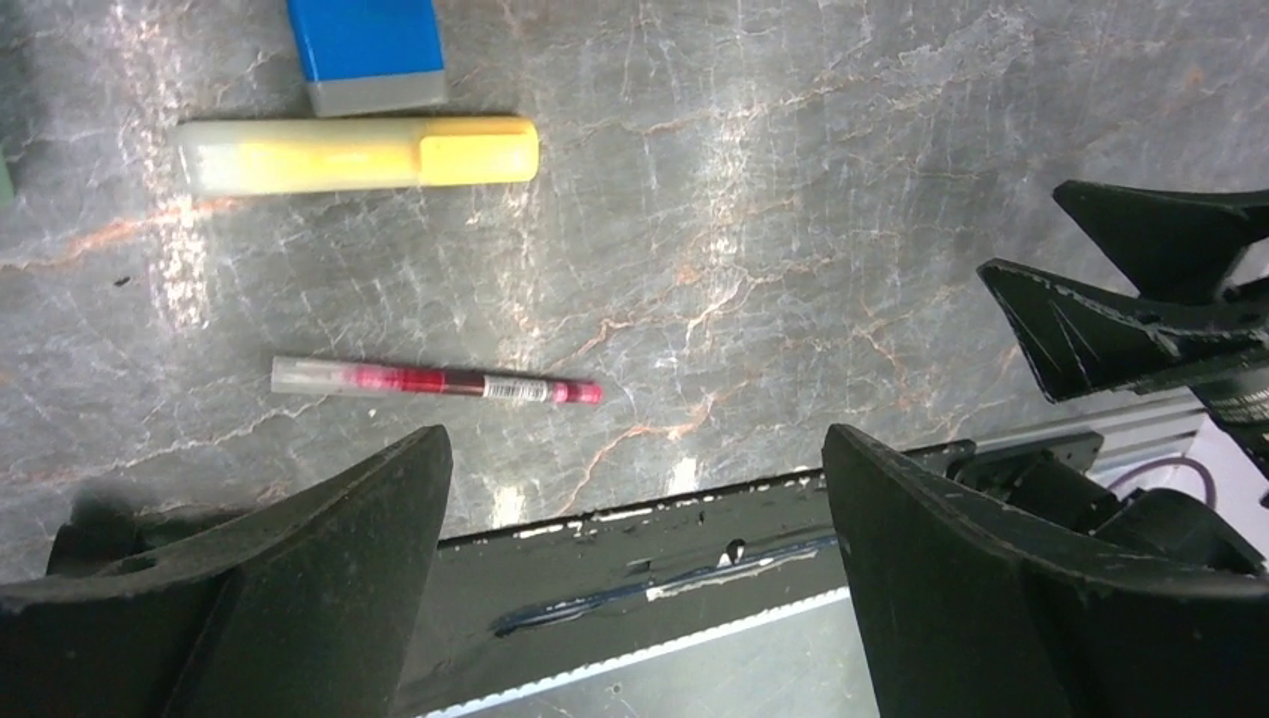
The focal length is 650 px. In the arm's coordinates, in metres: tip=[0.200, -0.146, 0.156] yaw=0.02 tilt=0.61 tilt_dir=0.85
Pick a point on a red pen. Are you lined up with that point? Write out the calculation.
Red pen: pixel (301, 374)
Going straight down, the gripper lands at: (485, 267)
Gap right in the image ≈ -0.078 m
Gap up in the image ≈ -0.030 m
Image right, in the arm's axes = (cos(yaw), sin(yaw)) = (cos(0.02), sin(0.02)) = (1.000, 0.020)
Image up, in the arm's axes = (-sin(yaw), cos(yaw)) = (-0.020, 1.000)
Move = gap right × image right + gap up × image up = -0.078 × (1.000, 0.020) + (-0.030) × (-0.020, 1.000) = (-0.077, -0.032) m
New position = tip + move = (0.200, -0.146) + (-0.077, -0.032) = (0.123, -0.178) m
Distance to move = √((-0.077)² + (-0.032)²) = 0.083 m
Lined up (within 0.02 m)? 0.083 ≥ 0.02, so no
